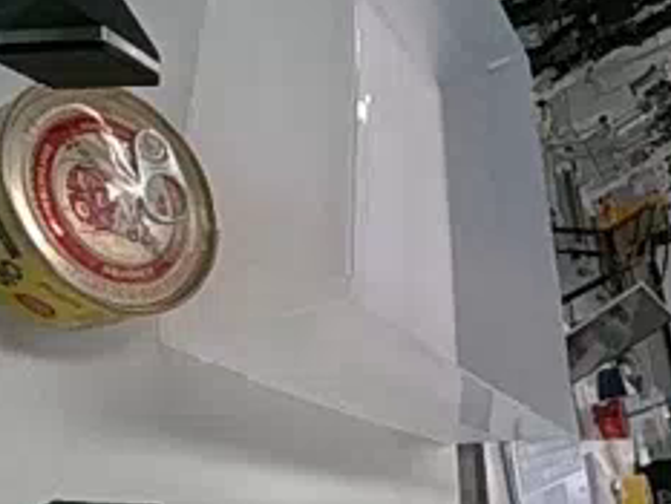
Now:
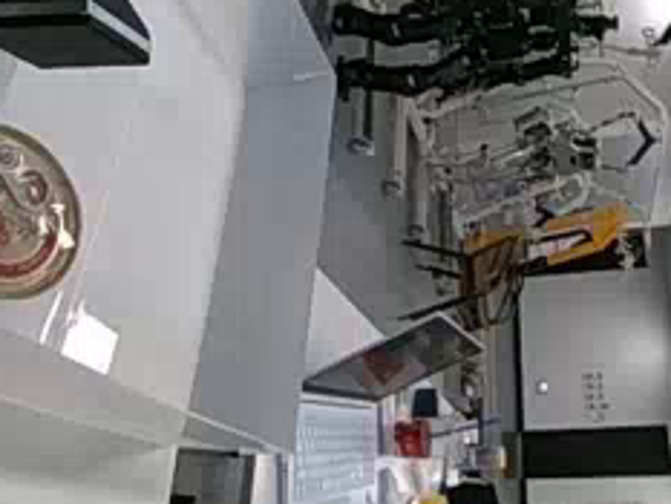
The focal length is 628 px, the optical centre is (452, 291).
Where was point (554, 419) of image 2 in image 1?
out of view
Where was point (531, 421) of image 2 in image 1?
out of view
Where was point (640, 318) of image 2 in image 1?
out of view
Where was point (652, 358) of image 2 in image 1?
out of view
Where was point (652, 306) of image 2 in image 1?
out of view
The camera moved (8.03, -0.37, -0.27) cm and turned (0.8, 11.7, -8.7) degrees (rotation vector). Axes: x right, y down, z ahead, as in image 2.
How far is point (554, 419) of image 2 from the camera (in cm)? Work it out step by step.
Same point in image 1: out of view, so can't triangulate
Estimated depth ≈ 684.6 cm
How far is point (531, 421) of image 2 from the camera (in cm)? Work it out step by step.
Same point in image 1: out of view, so can't triangulate
Estimated depth ≈ 686.2 cm
